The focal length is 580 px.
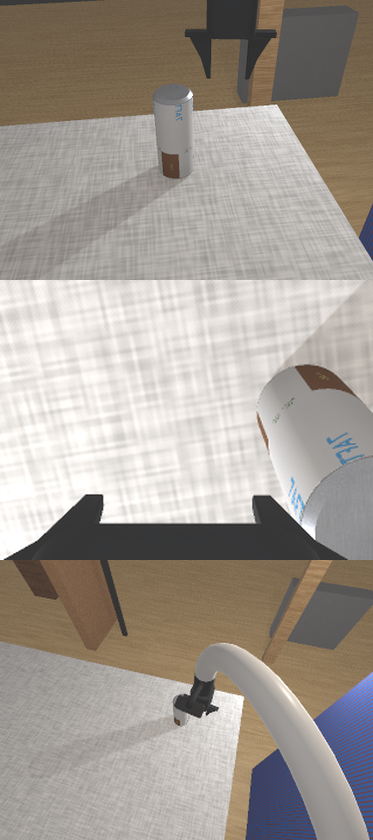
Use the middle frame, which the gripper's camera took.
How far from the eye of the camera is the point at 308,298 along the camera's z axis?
0.307m

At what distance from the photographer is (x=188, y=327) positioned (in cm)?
31.2

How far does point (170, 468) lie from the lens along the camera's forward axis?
1.116ft

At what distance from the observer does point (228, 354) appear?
317mm

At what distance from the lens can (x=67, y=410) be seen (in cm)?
32.7

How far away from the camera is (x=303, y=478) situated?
21.4cm
